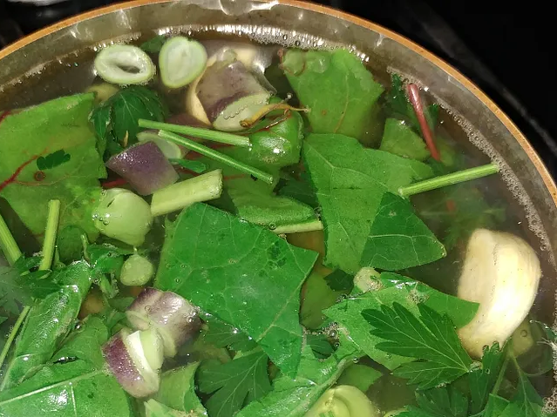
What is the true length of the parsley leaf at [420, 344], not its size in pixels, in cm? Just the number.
3
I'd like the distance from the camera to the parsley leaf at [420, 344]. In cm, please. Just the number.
23
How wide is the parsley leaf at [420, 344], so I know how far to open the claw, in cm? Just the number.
2
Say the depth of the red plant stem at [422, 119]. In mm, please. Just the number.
260
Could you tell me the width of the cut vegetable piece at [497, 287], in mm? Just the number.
21
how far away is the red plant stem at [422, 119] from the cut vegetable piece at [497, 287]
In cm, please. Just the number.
6
